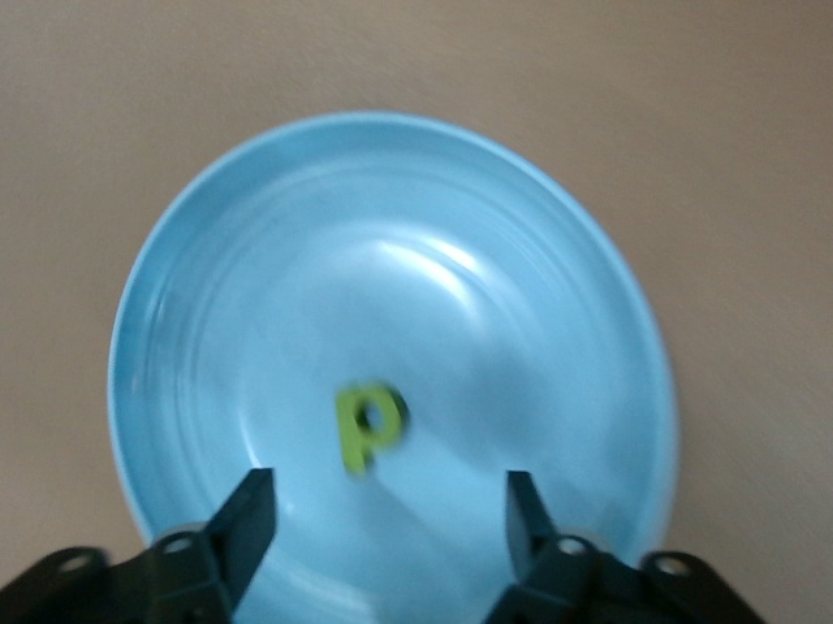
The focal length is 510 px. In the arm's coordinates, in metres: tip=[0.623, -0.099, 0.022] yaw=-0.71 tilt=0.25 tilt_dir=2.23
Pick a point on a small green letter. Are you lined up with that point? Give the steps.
Small green letter: at (362, 436)
Going straight down, the gripper lands at: (407, 483)
Offset right in the picture ≈ -0.016 m
Offset up in the picture ≈ 0.018 m
Picture right, in the arm's axes = (cos(yaw), sin(yaw)) = (cos(-0.71), sin(-0.71)) = (0.758, -0.652)
Picture up, in the arm's axes = (-sin(yaw), cos(yaw)) = (0.652, 0.758)
Move = offset right × picture right + offset up × picture up = -0.016 × (0.758, -0.652) + 0.018 × (0.652, 0.758) = (0.000, 0.024) m
Target = tip + move = (0.623, -0.099) + (0.000, 0.024) = (0.623, -0.075) m
Length of the move = √(0.000² + 0.024²) = 0.024 m
Lined up (within 0.02 m)? 0.024 ≥ 0.02, so no
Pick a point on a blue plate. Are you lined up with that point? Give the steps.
Blue plate: at (357, 247)
Going straight down, the gripper lands at: (407, 483)
Offset right in the picture ≈ -0.018 m
Offset up in the picture ≈ 0.087 m
Picture right, in the arm's axes = (cos(yaw), sin(yaw)) = (cos(-0.71), sin(-0.71)) = (0.758, -0.652)
Picture up, in the arm's axes = (-sin(yaw), cos(yaw)) = (0.652, 0.758)
Move = offset right × picture right + offset up × picture up = -0.018 × (0.758, -0.652) + 0.087 × (0.652, 0.758) = (0.043, 0.078) m
Target = tip + move = (0.623, -0.099) + (0.043, 0.078) = (0.666, -0.021) m
Length of the move = √(0.043² + 0.078²) = 0.089 m
Lined up (within 0.02 m)? 0.089 ≥ 0.02, so no
